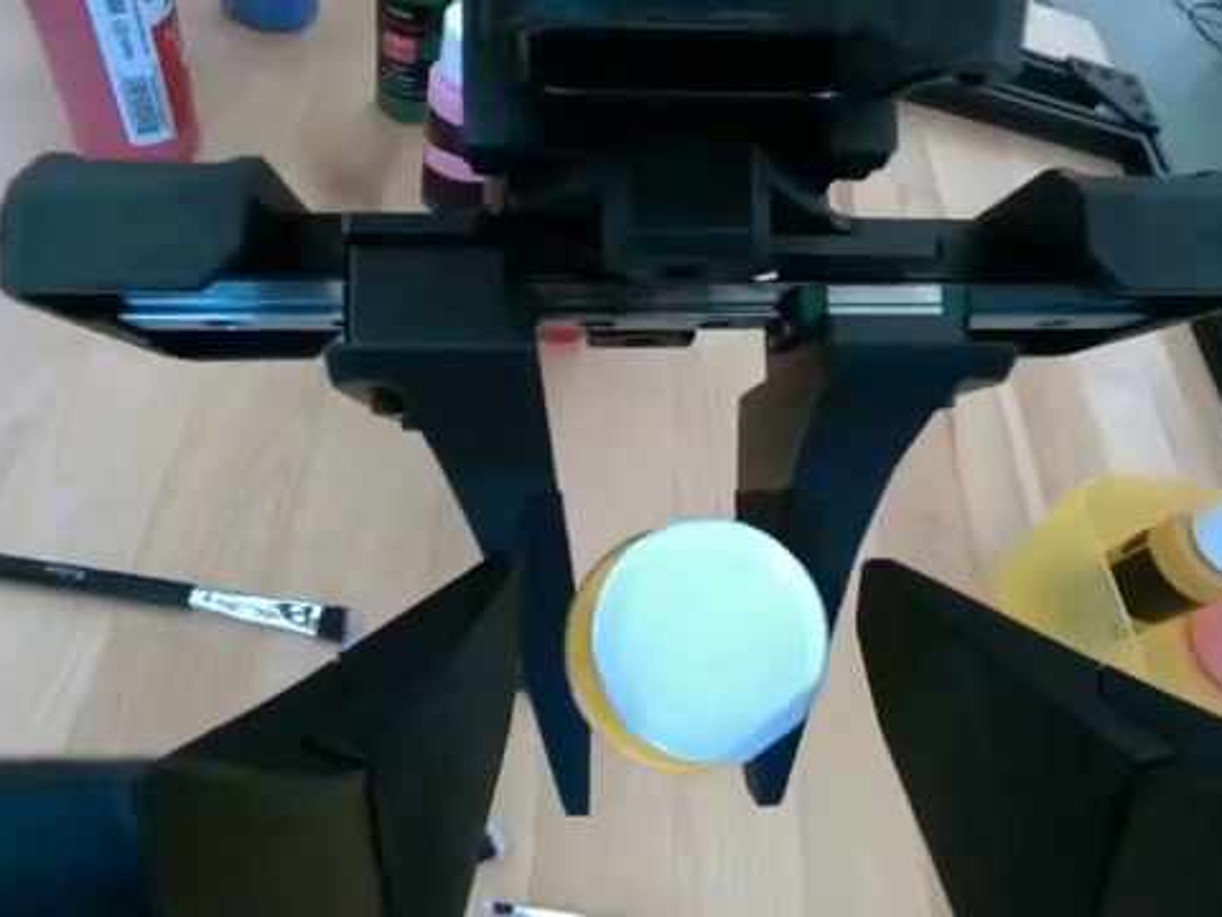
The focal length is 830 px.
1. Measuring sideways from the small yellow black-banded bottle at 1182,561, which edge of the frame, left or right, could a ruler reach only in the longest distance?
Left.
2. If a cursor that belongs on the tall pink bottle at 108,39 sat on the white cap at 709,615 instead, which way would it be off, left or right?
Right.
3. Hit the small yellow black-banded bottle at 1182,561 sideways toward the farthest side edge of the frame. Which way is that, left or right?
Left.
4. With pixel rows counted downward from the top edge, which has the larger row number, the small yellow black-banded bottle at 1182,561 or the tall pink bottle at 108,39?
The small yellow black-banded bottle.
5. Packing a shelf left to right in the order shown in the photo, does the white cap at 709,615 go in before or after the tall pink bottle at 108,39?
After.
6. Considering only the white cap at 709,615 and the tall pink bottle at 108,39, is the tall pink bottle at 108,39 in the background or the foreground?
The background.
